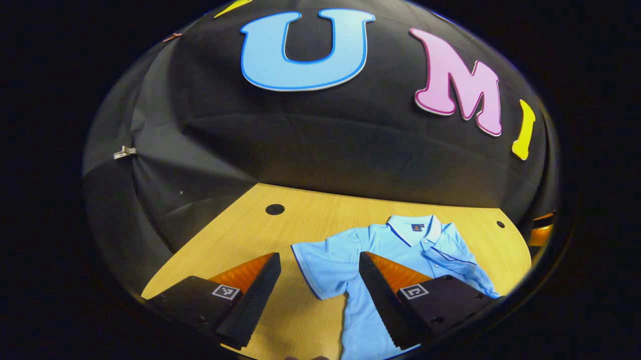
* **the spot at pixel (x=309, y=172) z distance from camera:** 45.4 cm
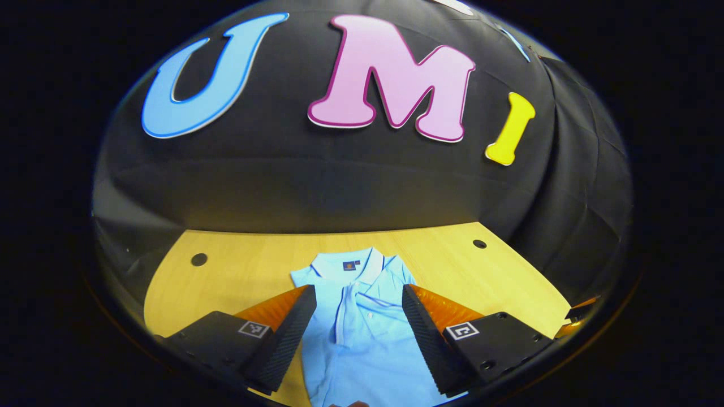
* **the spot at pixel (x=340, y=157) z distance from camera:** 33.4 cm
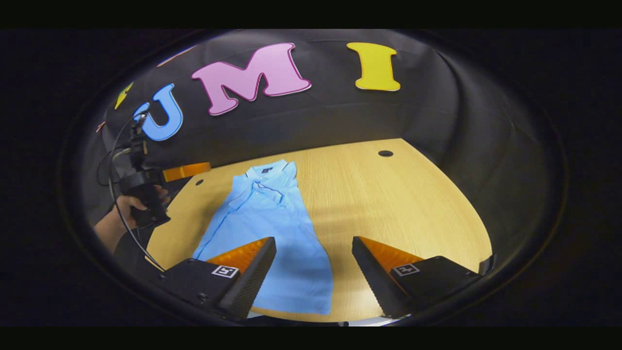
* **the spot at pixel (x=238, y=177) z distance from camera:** 60.7 cm
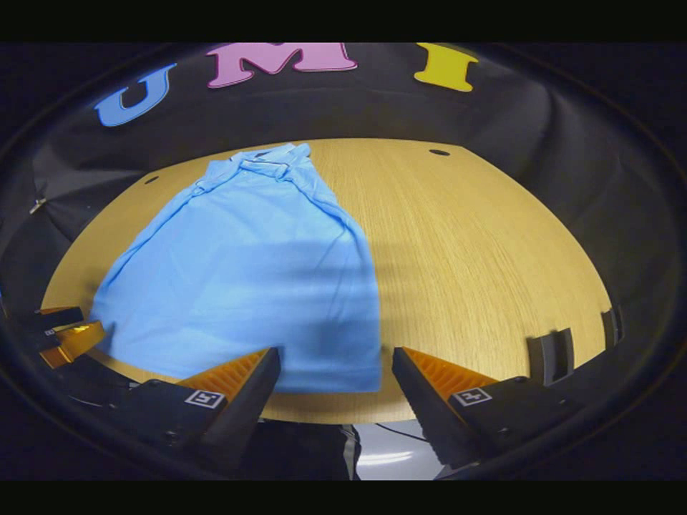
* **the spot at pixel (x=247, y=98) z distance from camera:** 49.1 cm
